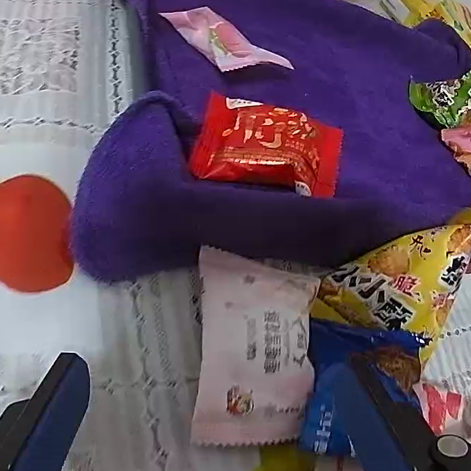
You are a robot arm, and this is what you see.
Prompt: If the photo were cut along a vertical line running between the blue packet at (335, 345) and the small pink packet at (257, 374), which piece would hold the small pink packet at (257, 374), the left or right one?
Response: left

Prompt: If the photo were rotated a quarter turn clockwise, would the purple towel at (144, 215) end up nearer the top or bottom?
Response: top

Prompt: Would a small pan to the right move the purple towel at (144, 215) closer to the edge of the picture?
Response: yes

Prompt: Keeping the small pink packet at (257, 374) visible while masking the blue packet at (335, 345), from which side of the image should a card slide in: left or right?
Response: right

